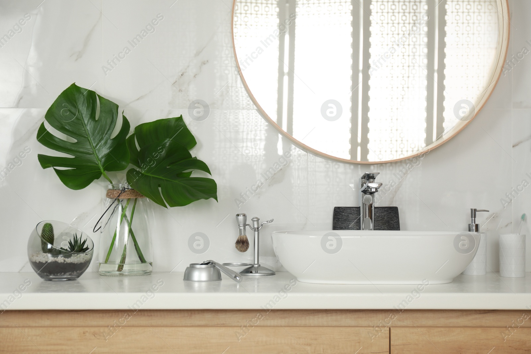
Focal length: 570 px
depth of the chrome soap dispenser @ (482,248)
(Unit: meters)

I'd estimate 1.584 meters.

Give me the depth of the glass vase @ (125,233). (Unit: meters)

It's about 1.552 meters away.

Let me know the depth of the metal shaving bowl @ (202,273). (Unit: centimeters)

143.2 centimeters or so.

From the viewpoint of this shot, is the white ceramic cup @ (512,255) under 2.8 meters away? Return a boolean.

true

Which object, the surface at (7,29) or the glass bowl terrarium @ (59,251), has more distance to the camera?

Farther: the surface at (7,29)

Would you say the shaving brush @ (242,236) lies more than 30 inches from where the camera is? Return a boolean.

true

